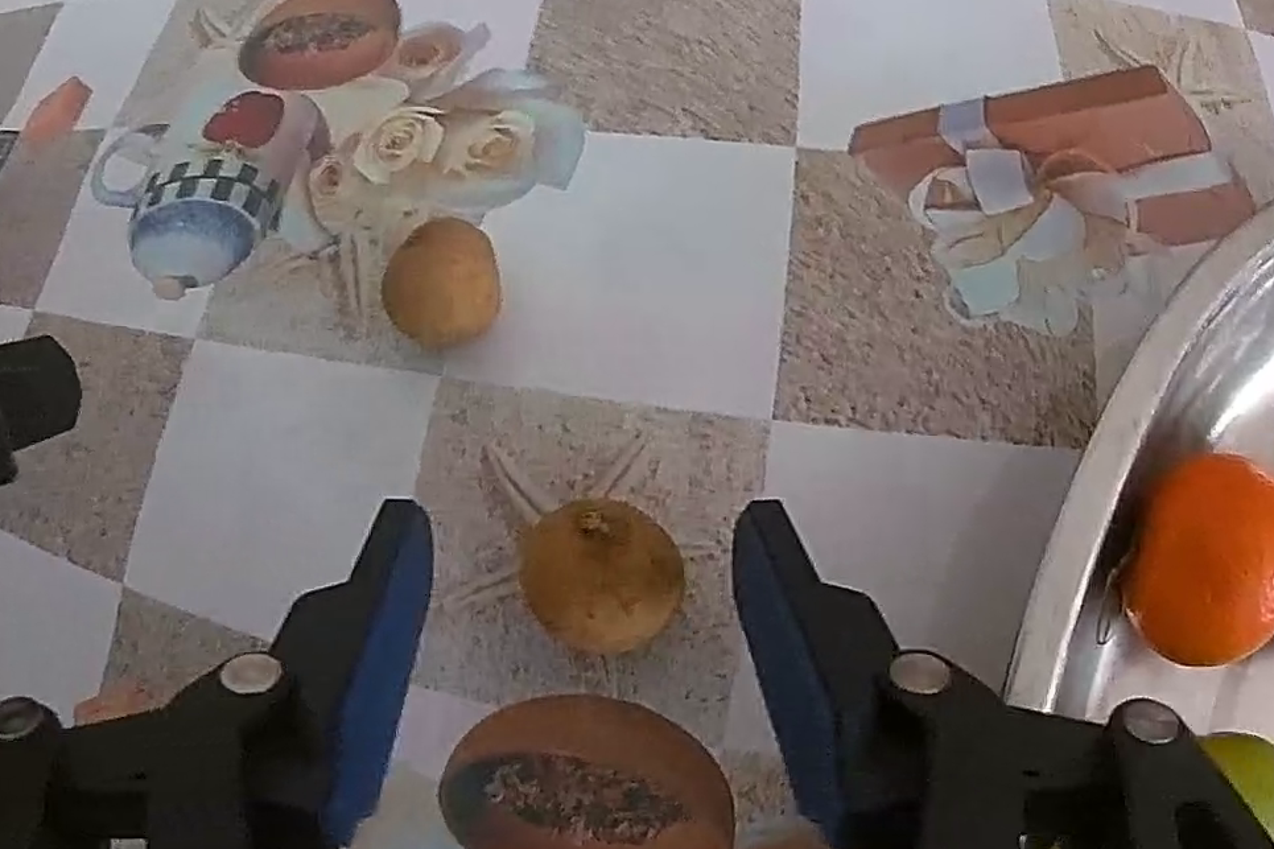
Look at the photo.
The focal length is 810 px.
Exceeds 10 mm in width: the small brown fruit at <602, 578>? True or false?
True

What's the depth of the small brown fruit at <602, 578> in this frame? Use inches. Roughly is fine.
5

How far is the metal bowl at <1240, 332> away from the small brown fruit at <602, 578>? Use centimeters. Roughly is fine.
13

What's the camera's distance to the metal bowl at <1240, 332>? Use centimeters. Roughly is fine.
11

